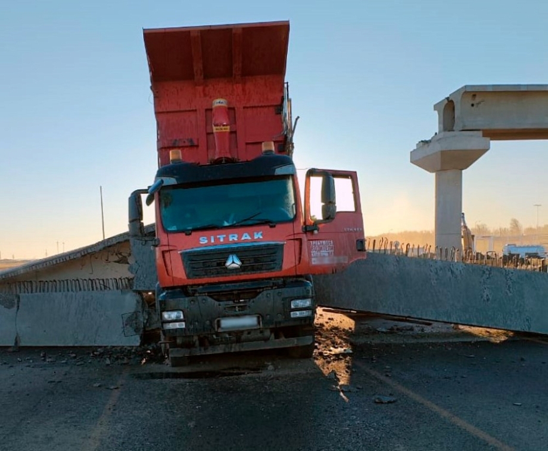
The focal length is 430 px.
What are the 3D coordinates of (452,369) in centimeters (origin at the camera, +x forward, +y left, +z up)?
(631, -261, -210)

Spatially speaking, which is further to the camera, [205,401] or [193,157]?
[193,157]

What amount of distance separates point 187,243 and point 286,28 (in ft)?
12.9

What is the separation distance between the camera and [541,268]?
8.98 m

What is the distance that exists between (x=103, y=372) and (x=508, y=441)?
5511 millimetres

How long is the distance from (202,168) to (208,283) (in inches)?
65.7

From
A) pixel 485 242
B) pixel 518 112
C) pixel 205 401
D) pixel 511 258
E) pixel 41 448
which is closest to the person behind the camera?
pixel 41 448

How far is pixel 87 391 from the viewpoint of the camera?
5762 mm

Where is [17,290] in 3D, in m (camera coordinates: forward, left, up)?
(8.23, 4.88, -1.24)

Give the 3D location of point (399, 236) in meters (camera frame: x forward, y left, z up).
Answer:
(71.75, -20.89, -1.83)

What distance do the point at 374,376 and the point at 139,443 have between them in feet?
10.6

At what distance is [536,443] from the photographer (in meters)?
3.91

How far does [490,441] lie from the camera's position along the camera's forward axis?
3959 mm

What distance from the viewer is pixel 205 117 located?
24.2 feet

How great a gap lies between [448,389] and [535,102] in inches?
539

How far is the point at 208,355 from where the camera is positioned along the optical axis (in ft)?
24.1

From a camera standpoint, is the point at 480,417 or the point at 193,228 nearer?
the point at 480,417

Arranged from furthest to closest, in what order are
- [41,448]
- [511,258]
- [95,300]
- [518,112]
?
[518,112], [511,258], [95,300], [41,448]

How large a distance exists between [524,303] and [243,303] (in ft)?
18.7

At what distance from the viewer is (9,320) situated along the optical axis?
8.02 m

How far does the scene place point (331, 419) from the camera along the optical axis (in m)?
4.49

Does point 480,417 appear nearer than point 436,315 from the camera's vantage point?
Yes

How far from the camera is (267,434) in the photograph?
13.7 feet
